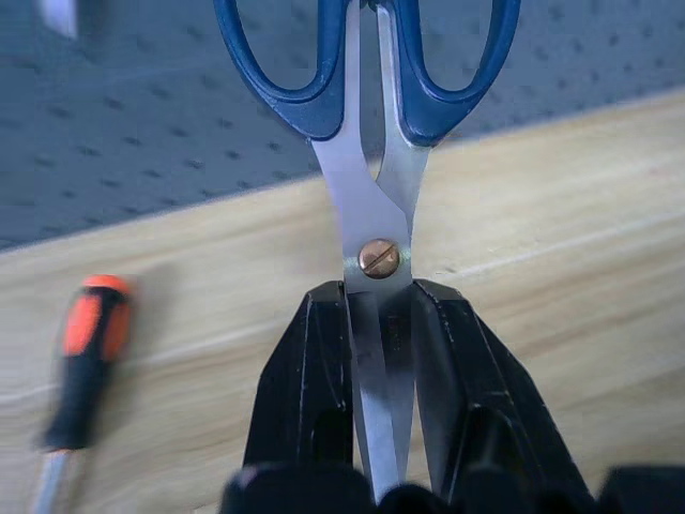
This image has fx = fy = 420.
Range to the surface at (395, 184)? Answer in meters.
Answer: 0.096 meters
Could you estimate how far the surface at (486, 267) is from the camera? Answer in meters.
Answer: 0.256 meters
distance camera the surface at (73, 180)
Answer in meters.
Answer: 0.242 meters
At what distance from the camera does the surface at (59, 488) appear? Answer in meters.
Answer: 0.204 meters
